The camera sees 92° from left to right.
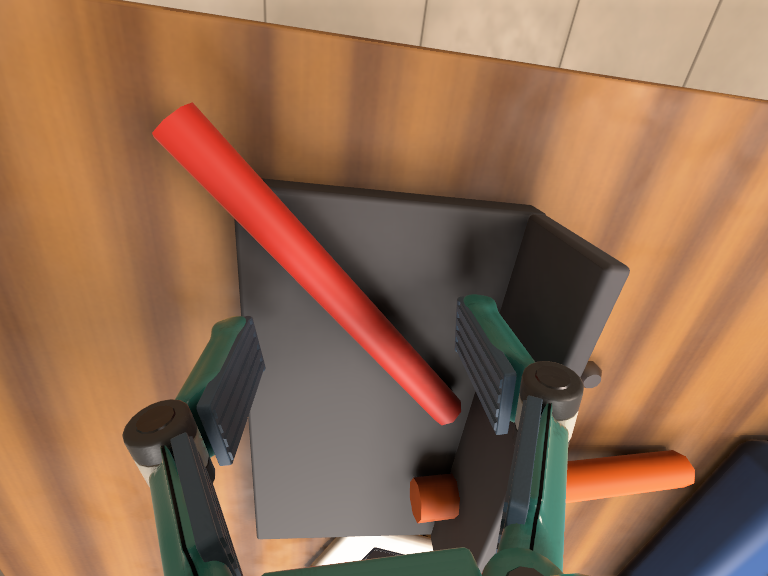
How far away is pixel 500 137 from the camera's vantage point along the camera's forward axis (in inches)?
5.65

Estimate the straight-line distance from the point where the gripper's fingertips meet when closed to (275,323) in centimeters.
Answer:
4.4

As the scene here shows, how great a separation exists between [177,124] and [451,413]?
153mm

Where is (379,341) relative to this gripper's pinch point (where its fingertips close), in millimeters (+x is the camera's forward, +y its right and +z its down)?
(12, 7, 1)

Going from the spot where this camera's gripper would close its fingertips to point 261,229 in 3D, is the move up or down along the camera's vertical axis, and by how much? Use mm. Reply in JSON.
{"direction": "up", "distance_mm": 40}

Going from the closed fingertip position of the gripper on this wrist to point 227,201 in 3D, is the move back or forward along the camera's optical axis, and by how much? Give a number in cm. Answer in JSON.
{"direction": "back", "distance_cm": 1.8}

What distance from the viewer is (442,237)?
0.476 ft

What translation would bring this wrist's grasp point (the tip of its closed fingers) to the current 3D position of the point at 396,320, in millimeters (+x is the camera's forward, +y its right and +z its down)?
(27, 14, -6)

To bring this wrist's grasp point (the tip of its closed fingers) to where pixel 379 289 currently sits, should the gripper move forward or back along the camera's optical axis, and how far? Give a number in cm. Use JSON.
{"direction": "forward", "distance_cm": 1.9}

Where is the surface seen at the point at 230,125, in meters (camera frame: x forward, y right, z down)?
(0.133, -0.055, -0.059)

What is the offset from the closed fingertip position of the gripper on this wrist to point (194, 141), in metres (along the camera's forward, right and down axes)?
(-0.027, -0.046, -0.063)

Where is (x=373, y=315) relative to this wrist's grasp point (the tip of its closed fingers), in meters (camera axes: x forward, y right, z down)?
(0.010, 0.005, -0.010)

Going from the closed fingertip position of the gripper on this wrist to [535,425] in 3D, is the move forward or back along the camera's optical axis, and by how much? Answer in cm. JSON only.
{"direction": "back", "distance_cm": 5.0}

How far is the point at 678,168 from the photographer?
6.15 inches

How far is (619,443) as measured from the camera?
241 millimetres

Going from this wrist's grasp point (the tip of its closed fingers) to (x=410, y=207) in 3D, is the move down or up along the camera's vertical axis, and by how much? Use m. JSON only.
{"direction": "up", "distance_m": 0.051}

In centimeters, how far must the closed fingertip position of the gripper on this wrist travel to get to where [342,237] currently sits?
4.1

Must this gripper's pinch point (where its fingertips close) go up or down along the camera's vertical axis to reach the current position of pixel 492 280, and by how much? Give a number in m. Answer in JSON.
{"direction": "up", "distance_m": 0.024}
